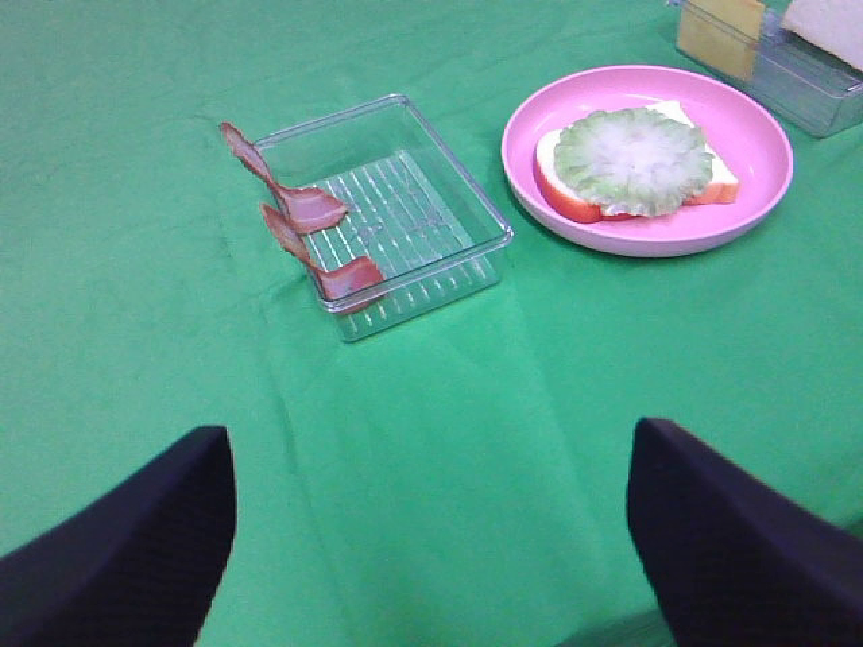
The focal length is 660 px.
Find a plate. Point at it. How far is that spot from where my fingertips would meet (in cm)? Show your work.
Where the fingertips would meet: at (428, 468), depth ≈ 12.1 cm
Plate: at (747, 138), depth ≈ 52.2 cm
Forward = object depth - fingertip depth = 52.2 - 12.1 = 40.1 cm
Right of the fingertips ≈ 24.8 cm
Down from the fingertips ≈ -15.3 cm
Straight-line distance = √(forward² + right² + down²) = √(40.1² + 24.8² + (-15.3)²) = 49.6 cm
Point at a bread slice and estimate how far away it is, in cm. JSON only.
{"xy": [723, 188], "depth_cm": 48.6}
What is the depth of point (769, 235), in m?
0.477
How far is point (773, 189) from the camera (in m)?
0.476
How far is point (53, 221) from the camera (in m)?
0.549
